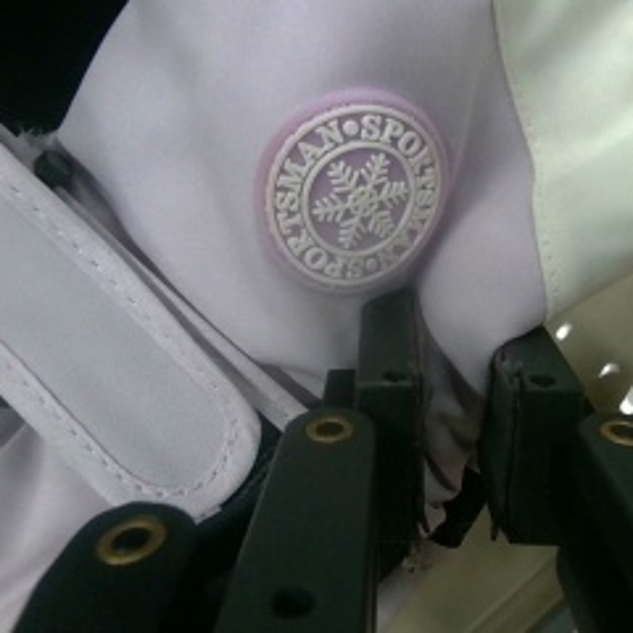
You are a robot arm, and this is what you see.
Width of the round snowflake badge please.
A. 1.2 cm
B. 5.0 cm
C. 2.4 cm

C

